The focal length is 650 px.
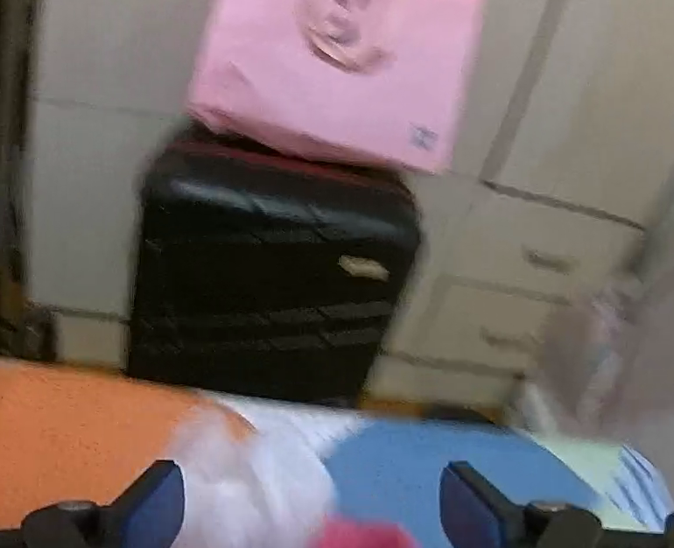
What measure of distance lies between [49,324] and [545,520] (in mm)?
1090

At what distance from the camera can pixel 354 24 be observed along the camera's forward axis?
2.399 feet

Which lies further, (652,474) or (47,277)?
(47,277)

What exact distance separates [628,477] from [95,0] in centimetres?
79.8

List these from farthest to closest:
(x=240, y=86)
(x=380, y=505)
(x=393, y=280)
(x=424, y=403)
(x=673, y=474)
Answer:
1. (x=424, y=403)
2. (x=673, y=474)
3. (x=393, y=280)
4. (x=240, y=86)
5. (x=380, y=505)

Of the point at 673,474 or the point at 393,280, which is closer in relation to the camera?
the point at 393,280

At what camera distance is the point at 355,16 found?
73.0 centimetres

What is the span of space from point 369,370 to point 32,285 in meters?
0.577

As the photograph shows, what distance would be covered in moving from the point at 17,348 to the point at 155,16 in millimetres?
610

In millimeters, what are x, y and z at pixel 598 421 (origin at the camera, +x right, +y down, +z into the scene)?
(482, 263, 1111)

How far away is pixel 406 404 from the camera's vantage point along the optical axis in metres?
1.265

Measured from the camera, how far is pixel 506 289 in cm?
112.6

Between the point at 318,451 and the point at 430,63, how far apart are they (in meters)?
0.590

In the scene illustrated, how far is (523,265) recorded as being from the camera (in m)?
1.100

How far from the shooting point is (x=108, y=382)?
0.890 feet

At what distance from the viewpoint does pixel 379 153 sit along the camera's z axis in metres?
0.763

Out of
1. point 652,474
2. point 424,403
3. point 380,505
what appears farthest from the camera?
point 424,403

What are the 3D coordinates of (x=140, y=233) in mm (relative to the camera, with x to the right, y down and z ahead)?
(-228, -50, 740)

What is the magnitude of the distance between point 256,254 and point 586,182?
1.899 ft

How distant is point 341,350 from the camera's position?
0.836 metres

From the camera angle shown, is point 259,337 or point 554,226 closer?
point 259,337

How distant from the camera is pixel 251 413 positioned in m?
0.282

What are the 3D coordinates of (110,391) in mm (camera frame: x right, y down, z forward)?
(-98, 50, 267)
